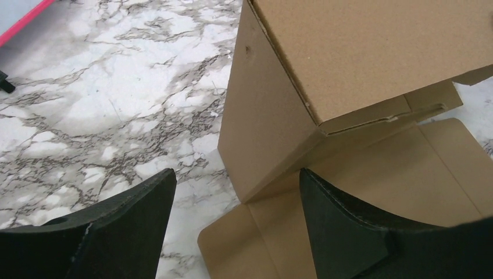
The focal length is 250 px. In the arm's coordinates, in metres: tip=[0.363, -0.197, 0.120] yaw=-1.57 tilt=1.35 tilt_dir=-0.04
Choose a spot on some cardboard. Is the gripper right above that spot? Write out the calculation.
Cardboard: at (334, 90)
Spot straight below the gripper: (220, 211)
Offset right in the image: about 0.021 m
Offset up in the image: about 0.002 m
Image right, in the arm's axes = (cos(yaw), sin(yaw)) = (cos(-1.57), sin(-1.57)) = (0.001, -1.000)
Image up, in the arm's axes = (-sin(yaw), cos(yaw)) = (1.000, 0.001)
Move = offset right * image right + offset up * image up = 0.021 * (0.001, -1.000) + 0.002 * (1.000, 0.001) = (0.002, -0.021) m
Target = tip + move = (0.363, -0.197) + (0.002, -0.021) = (0.365, -0.218) m
Length of the move = sqrt(0.002^2 + (-0.021)^2) = 0.021 m
Lined up (within 0.02 m)? 0.021 >= 0.02, so no
